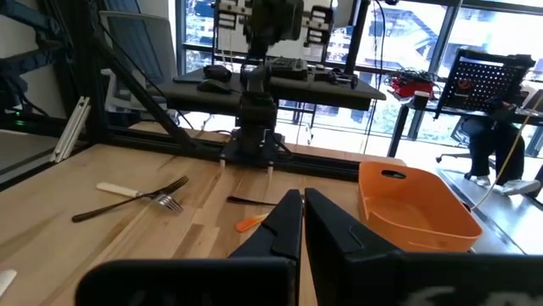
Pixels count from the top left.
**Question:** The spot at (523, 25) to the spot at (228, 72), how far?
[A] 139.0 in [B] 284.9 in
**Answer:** [A] 139.0 in

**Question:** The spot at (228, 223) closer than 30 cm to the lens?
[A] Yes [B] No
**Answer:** [B] No

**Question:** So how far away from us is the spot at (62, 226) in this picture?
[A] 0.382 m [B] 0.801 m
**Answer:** [A] 0.382 m

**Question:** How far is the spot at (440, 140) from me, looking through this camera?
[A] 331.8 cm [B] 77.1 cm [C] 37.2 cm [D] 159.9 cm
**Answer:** [A] 331.8 cm

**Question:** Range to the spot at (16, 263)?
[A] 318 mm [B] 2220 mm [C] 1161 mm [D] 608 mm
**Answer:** [A] 318 mm

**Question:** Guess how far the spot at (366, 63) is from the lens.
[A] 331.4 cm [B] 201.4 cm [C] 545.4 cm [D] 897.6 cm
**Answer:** [A] 331.4 cm

